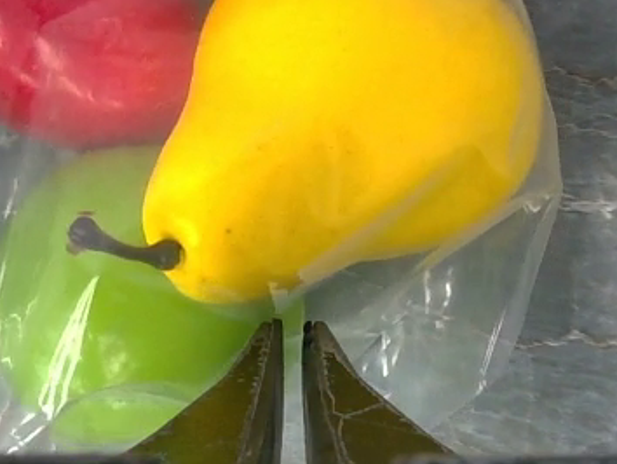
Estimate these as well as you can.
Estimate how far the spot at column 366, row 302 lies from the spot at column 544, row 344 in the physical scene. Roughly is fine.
Approximately 5 cm.
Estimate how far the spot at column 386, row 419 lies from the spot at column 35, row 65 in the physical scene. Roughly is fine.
Approximately 13 cm.
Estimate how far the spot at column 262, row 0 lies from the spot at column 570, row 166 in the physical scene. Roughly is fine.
Approximately 9 cm.
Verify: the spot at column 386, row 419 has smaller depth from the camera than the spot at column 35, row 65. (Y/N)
Y.
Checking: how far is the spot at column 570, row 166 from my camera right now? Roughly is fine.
Approximately 18 cm.
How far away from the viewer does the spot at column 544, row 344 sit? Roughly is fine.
Approximately 19 cm.
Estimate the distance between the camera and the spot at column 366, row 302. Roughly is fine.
Approximately 19 cm.
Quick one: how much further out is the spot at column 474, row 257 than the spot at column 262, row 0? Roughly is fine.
Approximately 5 cm.
